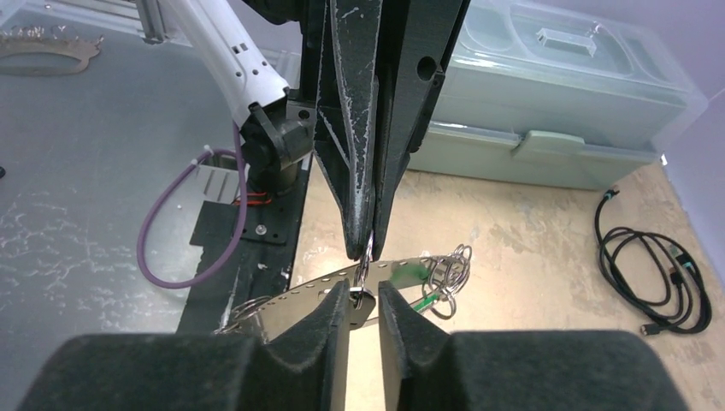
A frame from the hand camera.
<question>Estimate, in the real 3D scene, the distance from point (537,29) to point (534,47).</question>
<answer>roughly 5.4 centimetres</answer>
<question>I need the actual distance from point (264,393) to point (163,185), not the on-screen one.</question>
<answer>roughly 52.4 centimetres</answer>
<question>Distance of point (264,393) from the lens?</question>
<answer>roughly 3.6 centimetres</answer>
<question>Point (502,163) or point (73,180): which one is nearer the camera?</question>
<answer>point (73,180)</answer>
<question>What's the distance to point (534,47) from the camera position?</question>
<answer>roughly 48.2 centimetres</answer>
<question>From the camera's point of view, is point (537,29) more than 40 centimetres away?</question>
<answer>yes</answer>
